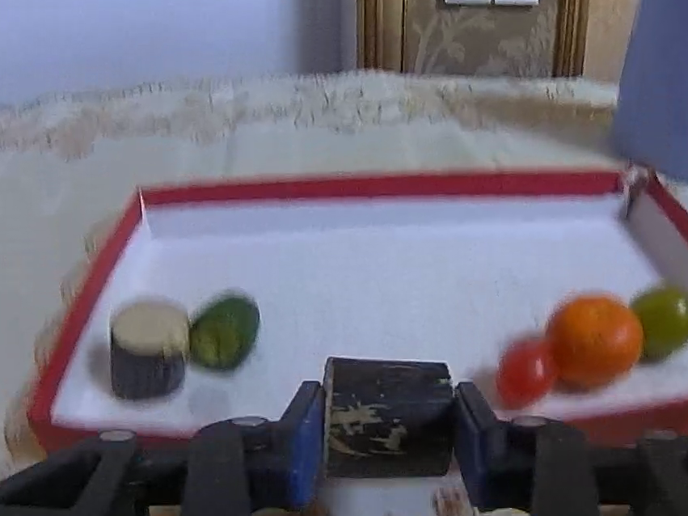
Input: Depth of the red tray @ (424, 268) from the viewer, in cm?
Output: roughly 32.9 centimeters
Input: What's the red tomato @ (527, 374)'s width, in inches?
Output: roughly 1.0 inches
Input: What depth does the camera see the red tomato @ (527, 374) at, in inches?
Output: roughly 9.3 inches
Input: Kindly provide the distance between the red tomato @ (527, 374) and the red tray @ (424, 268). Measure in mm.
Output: roughly 108 millimeters
